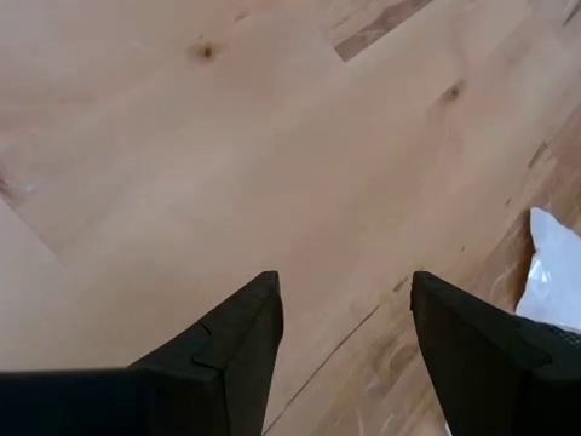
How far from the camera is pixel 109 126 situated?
0.508ft

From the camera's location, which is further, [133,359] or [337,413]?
[337,413]

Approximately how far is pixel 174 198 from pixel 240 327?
3.91 inches

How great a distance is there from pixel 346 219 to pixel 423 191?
5.0cm

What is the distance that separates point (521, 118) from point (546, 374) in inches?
9.36

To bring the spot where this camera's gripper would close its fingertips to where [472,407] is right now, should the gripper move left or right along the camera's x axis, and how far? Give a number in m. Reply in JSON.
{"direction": "right", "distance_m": 0.018}

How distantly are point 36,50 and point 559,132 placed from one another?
0.978ft

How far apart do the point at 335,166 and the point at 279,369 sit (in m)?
0.10

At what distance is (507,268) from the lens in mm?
222

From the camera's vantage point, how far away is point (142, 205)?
0.15m

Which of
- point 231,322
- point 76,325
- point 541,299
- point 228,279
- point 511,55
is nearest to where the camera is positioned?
point 231,322

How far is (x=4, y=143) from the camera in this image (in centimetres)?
14.2

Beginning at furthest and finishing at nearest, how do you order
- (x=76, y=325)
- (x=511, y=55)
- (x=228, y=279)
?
1. (x=511, y=55)
2. (x=228, y=279)
3. (x=76, y=325)

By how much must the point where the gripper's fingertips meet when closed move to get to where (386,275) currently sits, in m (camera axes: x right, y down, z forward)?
(0.031, 0.008, 0.082)

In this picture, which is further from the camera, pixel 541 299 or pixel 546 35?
pixel 546 35

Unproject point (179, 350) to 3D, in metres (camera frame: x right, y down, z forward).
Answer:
(-0.018, 0.021, 0.064)

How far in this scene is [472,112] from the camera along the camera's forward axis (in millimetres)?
228

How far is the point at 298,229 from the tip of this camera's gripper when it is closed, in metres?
0.07

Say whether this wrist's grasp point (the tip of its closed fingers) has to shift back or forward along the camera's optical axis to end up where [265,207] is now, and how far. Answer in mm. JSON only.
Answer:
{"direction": "forward", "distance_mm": 64}

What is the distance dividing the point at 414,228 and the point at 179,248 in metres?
0.12

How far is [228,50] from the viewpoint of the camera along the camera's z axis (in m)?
0.18

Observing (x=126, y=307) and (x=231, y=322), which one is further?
(x=126, y=307)

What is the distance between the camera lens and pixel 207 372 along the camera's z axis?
0.06 meters

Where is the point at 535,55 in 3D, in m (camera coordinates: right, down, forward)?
(0.168, -0.112, 0.259)

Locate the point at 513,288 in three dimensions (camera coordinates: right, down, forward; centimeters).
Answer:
(13.1, 4.1, 22.1)

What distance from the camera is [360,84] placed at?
201 millimetres

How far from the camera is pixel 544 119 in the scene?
0.25 meters
